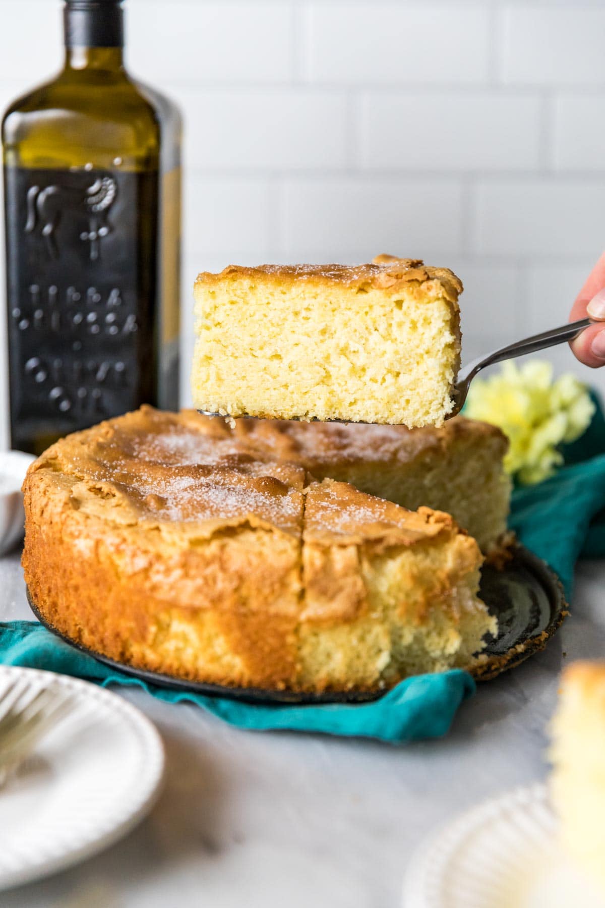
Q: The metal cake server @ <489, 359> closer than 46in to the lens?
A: yes
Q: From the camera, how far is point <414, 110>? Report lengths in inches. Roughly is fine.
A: 44in, roughly.
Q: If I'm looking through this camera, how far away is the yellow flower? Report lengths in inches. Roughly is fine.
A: About 36in.
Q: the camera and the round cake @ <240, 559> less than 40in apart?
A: yes
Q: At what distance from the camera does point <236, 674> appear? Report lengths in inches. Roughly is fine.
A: The depth is 25in.
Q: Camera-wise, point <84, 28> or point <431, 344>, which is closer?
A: Point <431, 344>, I think.
